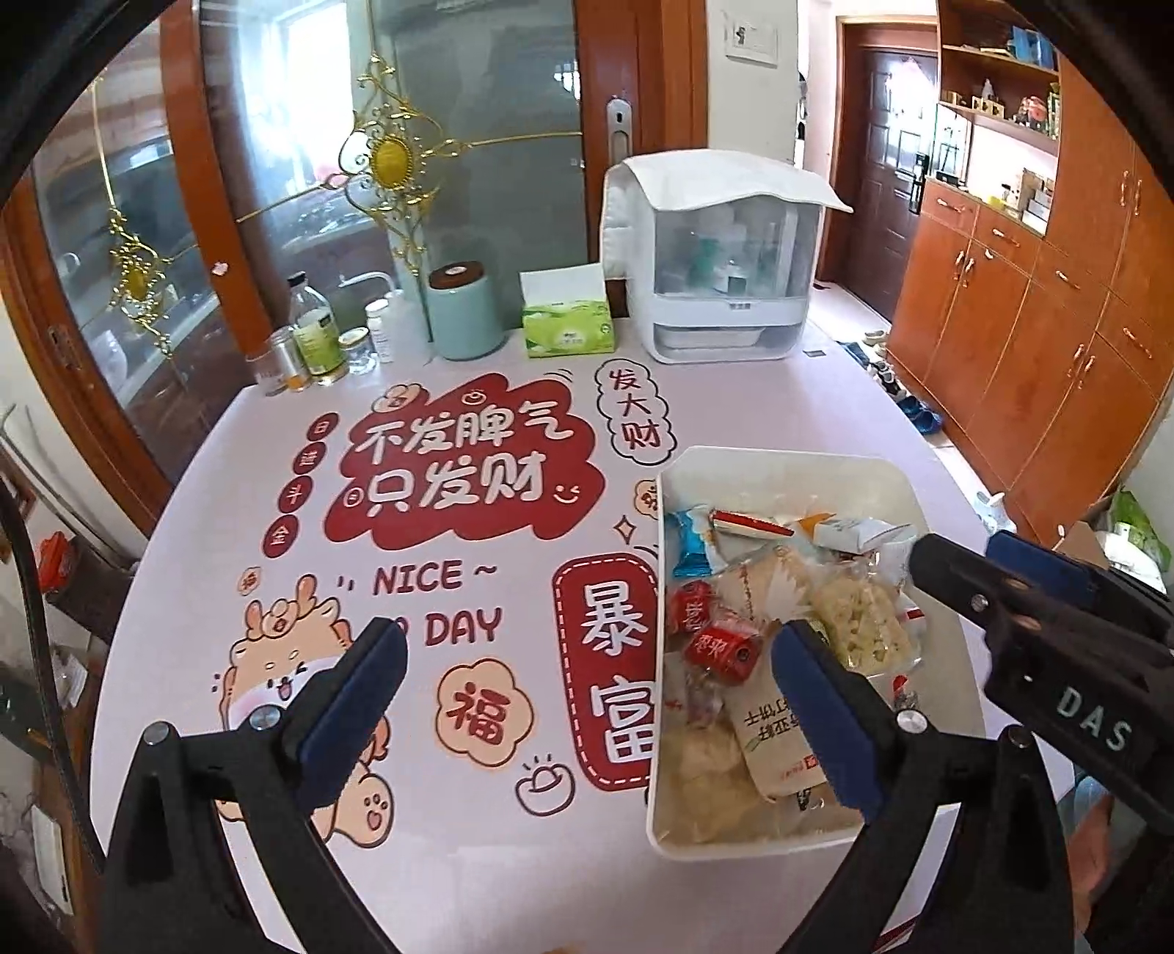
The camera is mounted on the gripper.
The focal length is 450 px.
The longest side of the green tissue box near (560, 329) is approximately 127 mm.
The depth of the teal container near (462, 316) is 598 mm.
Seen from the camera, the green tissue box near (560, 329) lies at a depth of 605 mm.
